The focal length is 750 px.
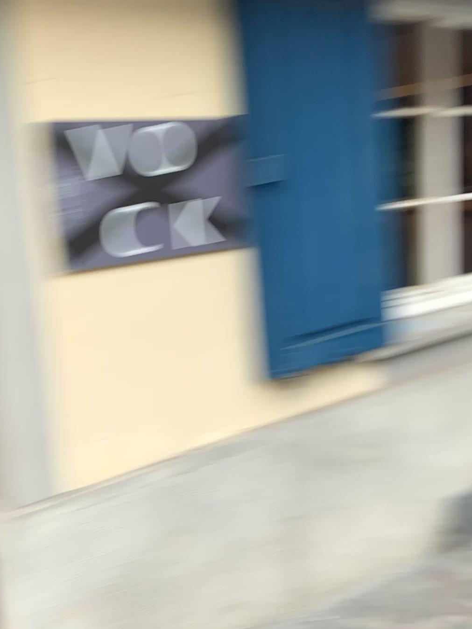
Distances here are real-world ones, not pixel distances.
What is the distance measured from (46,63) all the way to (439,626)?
7.03 feet

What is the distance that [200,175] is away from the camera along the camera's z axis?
216 centimetres

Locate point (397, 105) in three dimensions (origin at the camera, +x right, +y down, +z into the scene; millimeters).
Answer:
(656, -853, 3002)

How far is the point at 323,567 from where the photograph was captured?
2.65 m

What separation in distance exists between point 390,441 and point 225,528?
78cm

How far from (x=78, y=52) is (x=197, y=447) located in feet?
3.84

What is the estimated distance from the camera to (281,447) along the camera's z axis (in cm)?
246

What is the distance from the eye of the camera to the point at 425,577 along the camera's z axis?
9.29ft

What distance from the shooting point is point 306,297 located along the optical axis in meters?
2.43

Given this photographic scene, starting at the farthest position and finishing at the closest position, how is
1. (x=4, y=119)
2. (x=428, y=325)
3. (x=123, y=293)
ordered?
1. (x=428, y=325)
2. (x=123, y=293)
3. (x=4, y=119)

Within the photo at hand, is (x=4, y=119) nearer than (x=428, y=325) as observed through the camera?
Yes

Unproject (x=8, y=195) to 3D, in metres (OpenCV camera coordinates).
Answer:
(-0.56, -0.29, 1.84)

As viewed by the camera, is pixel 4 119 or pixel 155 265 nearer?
pixel 4 119

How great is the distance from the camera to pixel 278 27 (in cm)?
225

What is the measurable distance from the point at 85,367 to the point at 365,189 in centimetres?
115

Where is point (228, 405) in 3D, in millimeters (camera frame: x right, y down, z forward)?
(-22, 283, 2336)

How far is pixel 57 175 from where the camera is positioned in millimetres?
1905

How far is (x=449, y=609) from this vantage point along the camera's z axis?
8.66 ft

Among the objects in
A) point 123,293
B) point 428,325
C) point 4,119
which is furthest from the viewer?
point 428,325

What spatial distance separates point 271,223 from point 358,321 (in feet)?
1.73

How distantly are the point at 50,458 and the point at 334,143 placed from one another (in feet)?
4.33

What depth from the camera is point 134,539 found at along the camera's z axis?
7.02 ft
